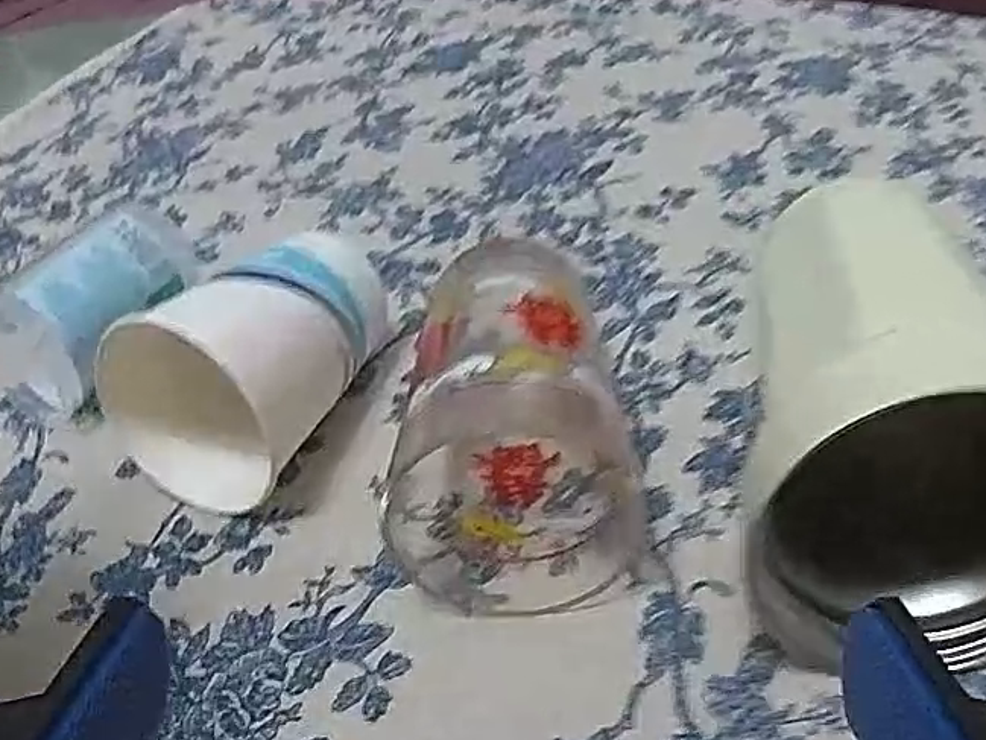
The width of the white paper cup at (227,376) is 6 cm.
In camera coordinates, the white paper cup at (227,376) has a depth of 25 cm.
